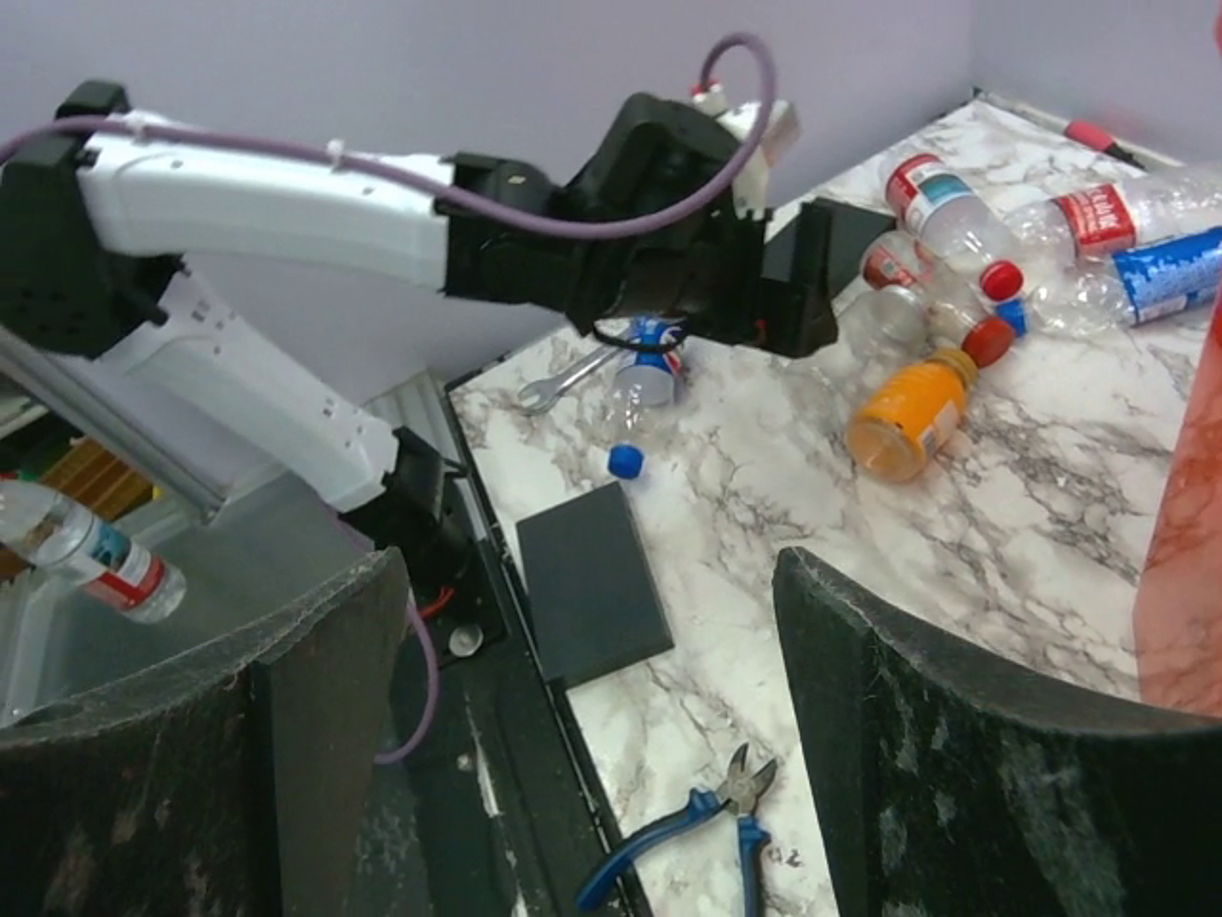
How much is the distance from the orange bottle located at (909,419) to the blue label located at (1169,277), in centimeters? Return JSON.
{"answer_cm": 24.4}

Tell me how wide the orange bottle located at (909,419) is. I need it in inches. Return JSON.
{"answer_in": 2.4}

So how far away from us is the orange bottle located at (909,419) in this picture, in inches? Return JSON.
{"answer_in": 21.7}

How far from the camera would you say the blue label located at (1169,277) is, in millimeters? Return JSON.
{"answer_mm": 576}

